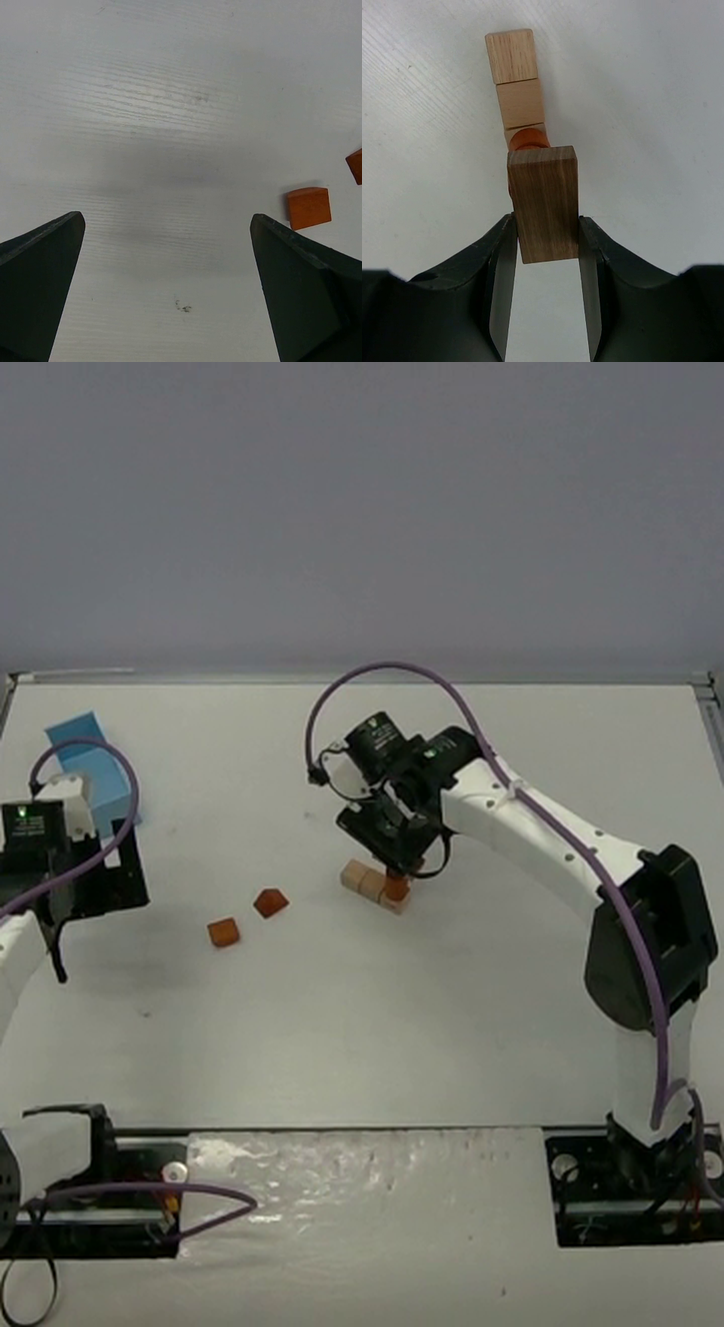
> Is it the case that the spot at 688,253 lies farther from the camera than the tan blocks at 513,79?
Yes
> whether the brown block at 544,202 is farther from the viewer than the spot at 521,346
No
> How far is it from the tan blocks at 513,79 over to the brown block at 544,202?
9.7 centimeters
